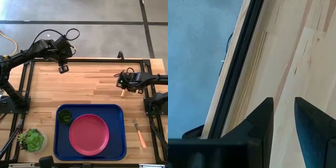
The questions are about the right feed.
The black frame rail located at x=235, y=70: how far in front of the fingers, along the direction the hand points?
239 millimetres
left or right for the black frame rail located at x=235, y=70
Left
